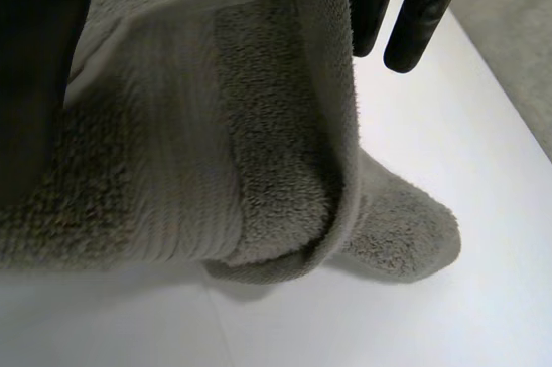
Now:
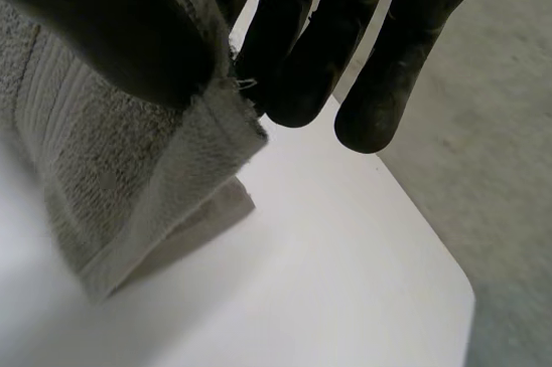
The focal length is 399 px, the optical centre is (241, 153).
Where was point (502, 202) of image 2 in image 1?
out of view
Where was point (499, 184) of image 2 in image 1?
out of view
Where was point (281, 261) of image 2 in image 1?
out of view
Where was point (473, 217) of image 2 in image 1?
out of view
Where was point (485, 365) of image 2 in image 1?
out of view
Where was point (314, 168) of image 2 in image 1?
[542, 290]
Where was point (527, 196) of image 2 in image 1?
out of view
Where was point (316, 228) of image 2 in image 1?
out of view
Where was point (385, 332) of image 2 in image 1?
out of view
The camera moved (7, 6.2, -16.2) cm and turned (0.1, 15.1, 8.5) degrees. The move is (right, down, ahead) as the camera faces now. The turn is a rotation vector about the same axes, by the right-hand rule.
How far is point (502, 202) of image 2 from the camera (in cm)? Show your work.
Same point in image 1: out of view, so can't triangulate
Depth by eye ≈ 64.3 cm
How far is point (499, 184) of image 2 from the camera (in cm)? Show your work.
Same point in image 1: out of view, so can't triangulate
Depth by eye ≈ 64.0 cm
